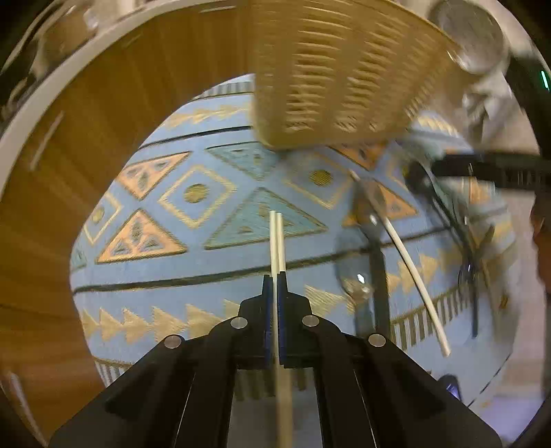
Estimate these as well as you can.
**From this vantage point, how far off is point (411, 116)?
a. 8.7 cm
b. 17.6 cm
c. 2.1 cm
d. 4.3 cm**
b. 17.6 cm

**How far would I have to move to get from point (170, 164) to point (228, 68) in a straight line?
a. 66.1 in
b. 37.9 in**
b. 37.9 in

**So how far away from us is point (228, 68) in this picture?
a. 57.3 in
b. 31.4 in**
b. 31.4 in

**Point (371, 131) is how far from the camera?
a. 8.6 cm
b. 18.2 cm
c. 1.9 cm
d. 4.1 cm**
b. 18.2 cm

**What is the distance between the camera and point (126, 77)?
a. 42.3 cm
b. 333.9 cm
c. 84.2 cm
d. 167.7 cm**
a. 42.3 cm

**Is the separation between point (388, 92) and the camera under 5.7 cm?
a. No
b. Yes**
a. No

